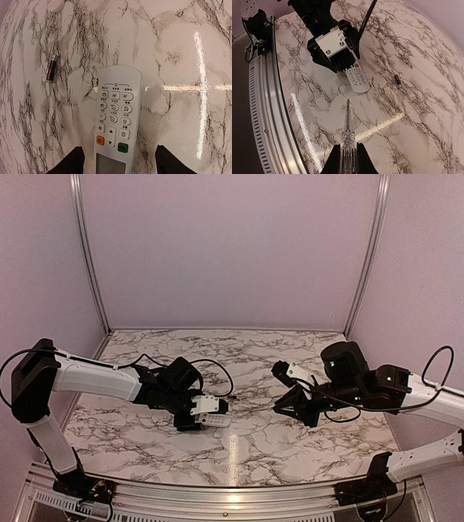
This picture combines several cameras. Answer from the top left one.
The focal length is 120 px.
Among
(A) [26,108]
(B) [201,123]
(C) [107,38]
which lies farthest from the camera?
(A) [26,108]

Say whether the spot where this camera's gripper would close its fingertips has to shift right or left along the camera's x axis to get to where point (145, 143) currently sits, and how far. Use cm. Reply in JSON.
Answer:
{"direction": "right", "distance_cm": 2.9}

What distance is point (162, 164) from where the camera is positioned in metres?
0.075

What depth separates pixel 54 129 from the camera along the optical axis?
163 millimetres

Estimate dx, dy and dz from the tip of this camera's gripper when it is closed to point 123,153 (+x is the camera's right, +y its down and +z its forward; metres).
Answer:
(0.004, 0.006, 0.010)

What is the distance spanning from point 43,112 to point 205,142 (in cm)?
23.0

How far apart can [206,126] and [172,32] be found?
111 mm

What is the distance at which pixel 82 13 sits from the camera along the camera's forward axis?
156 mm

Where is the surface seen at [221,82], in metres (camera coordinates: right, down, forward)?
(0.113, -0.008, 0.101)

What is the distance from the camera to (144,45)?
0.128m

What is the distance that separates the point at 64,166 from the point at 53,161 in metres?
0.150

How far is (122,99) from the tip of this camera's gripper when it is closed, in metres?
0.046

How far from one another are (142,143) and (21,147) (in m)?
0.270

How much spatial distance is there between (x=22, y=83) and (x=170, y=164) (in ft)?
0.883

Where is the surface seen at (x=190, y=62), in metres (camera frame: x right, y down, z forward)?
(0.077, -0.029, 0.113)

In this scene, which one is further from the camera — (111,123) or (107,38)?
(107,38)

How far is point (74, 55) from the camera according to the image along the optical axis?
0.156m

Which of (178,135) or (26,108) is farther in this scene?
(26,108)

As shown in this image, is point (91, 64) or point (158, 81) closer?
point (158, 81)

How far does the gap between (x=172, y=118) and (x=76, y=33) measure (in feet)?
0.544

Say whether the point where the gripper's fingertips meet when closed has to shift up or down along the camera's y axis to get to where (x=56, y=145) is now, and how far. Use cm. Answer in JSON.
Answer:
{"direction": "down", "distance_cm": 3.6}

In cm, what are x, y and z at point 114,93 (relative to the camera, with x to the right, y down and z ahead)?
(-0.3, 0.4, 11.1)

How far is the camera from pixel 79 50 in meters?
0.153

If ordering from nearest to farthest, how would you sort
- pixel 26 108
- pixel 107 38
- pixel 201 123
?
pixel 201 123 → pixel 107 38 → pixel 26 108

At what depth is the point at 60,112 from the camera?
0.160m

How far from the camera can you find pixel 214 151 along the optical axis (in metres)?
0.098

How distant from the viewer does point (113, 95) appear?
0.365 ft
